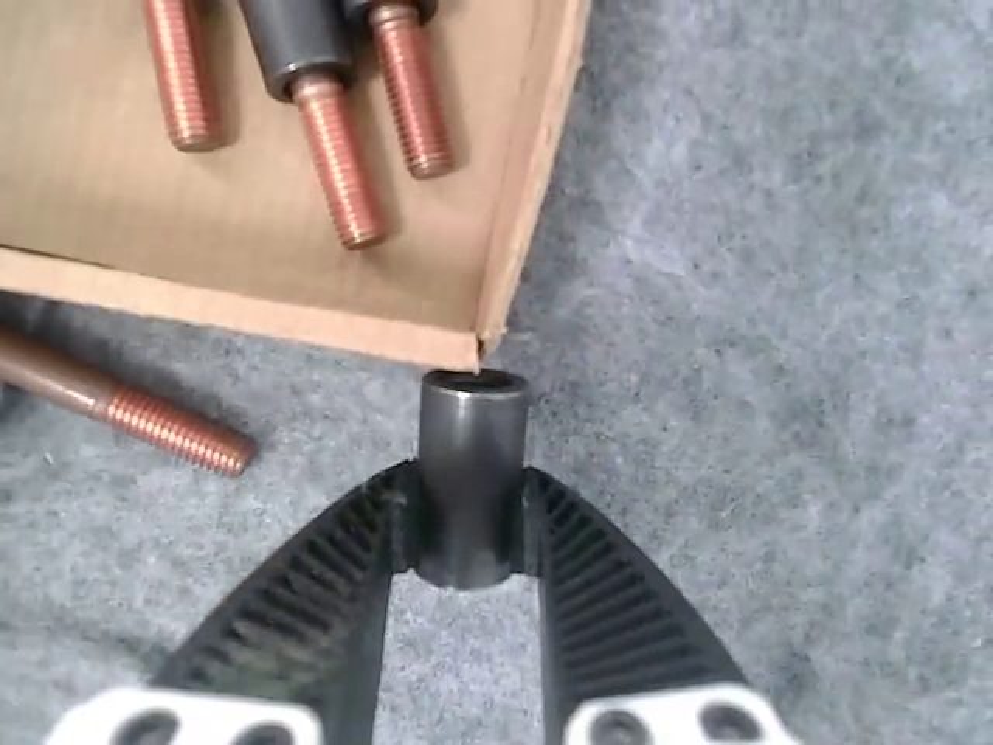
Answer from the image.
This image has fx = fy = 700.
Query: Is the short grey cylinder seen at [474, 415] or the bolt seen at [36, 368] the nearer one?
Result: short grey cylinder
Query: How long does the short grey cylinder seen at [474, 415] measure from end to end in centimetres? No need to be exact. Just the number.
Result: 4
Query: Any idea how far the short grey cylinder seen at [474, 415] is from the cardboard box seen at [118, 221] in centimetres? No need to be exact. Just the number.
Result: 9
